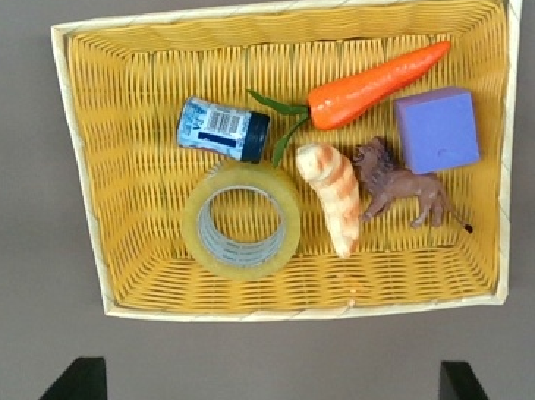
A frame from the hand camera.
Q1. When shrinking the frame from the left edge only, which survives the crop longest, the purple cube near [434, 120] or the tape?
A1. the purple cube

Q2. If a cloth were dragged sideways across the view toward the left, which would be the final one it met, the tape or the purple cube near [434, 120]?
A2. the tape

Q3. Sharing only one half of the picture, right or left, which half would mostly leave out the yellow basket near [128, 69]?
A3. right

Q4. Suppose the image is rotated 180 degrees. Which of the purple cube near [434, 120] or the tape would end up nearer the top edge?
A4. the tape

